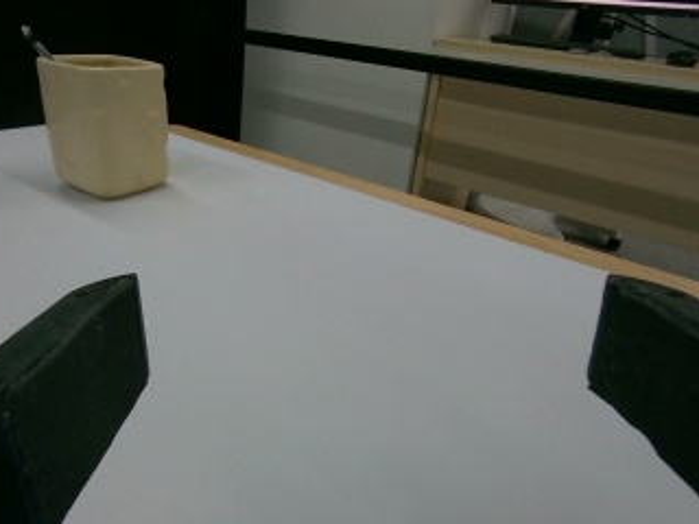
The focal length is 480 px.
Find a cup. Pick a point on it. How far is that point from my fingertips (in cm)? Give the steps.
Where the fingertips would meet: pixel (362, 289), depth ≈ 11.2 cm
Cup: pixel (105, 103), depth ≈ 37.5 cm
Ahead = object depth - fingertip depth = 37.5 - 11.2 = 26.3 cm
Right of the fingertips ≈ -18.2 cm
Down from the fingertips ≈ -13.2 cm
Total distance = sqrt(ahead^2 + right^2 + down^2) = sqrt(26.3^2 + (-18.2)^2 + (-13.2)^2) = 34.6 cm
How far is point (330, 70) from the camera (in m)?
1.611
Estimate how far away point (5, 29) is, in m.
0.946
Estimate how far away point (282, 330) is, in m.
0.272
